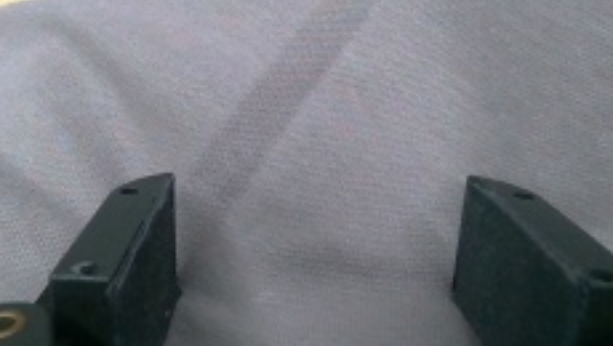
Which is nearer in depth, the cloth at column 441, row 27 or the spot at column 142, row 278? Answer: the spot at column 142, row 278
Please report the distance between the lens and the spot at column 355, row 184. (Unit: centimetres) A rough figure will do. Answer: 14 cm
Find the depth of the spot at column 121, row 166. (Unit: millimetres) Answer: 128 mm
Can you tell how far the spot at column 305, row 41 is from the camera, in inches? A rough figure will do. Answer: 6 in
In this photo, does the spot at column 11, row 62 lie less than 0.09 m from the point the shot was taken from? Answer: no
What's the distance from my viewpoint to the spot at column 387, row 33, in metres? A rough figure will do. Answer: 0.15 m
